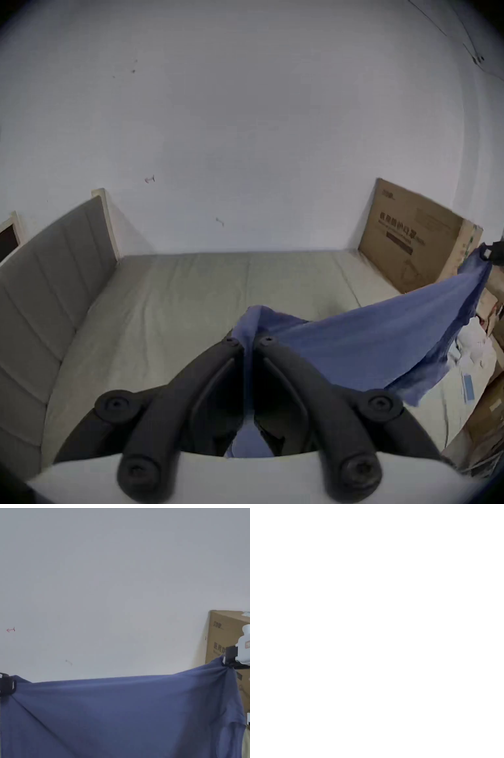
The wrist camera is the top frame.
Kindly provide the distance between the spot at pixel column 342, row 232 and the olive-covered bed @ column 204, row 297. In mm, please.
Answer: 891 millimeters
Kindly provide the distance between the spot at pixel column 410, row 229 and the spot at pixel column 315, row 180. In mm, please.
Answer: 575 millimeters
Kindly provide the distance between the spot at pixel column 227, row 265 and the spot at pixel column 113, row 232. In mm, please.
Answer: 641 millimeters
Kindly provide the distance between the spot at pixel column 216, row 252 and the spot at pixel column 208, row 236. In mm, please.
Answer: 101 millimeters
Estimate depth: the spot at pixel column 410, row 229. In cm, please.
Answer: 73.0 centimeters
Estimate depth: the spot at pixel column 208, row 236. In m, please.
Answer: 0.933 meters
